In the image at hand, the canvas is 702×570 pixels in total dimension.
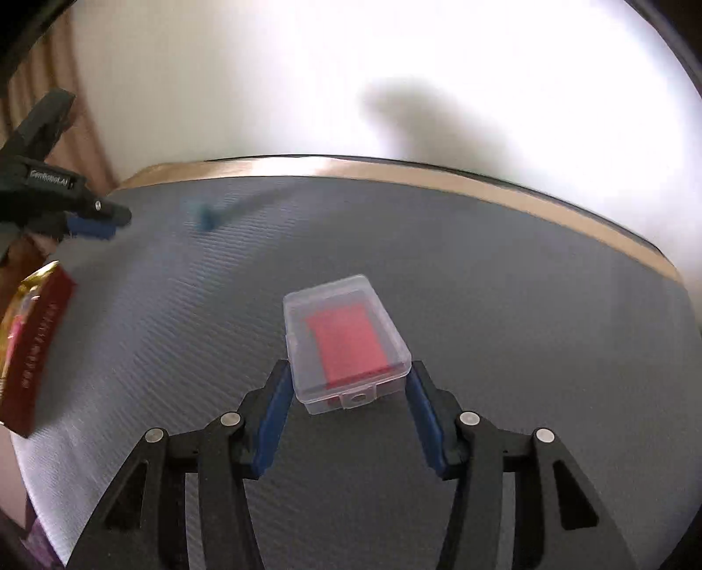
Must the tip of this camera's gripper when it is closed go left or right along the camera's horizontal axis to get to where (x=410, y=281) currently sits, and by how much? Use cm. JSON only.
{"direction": "right", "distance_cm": 3.9}

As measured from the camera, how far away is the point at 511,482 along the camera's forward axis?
0.091 metres

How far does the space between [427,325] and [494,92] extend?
297 mm

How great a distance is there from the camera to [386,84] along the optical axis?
264 mm

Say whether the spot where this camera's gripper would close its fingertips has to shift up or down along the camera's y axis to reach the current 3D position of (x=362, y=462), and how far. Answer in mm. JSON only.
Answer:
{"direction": "down", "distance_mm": 40}

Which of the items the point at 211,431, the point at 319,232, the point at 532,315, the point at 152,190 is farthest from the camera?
the point at 152,190

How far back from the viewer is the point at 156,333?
16.4cm

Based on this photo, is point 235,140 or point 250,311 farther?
point 235,140

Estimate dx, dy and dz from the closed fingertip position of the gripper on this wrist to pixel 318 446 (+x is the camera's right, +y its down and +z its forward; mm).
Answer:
(-16, 35, -15)

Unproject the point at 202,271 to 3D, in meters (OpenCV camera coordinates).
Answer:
(-0.123, -0.021, 0.202)

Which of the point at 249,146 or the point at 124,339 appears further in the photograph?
the point at 249,146

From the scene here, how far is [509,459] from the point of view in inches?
2.38

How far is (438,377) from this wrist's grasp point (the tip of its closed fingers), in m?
0.046

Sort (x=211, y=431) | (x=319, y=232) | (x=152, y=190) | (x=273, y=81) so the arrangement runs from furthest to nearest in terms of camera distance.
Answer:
1. (x=152, y=190)
2. (x=273, y=81)
3. (x=319, y=232)
4. (x=211, y=431)

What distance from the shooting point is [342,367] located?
112 millimetres

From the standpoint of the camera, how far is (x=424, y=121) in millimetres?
289

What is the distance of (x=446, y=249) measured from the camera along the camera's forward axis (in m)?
0.192

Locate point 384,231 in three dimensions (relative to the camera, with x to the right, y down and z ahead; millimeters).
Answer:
(27, -51, 208)

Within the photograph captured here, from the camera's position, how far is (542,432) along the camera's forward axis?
6.2 cm

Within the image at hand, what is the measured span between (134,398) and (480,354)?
22.1cm

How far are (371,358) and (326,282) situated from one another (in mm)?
77

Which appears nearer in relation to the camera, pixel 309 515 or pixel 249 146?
pixel 309 515

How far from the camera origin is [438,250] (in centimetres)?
19.2

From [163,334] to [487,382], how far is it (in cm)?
21.3

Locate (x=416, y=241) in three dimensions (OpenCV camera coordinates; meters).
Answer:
(0.051, -0.042, 0.199)

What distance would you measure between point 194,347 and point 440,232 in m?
0.201

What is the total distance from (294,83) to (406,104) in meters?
0.166
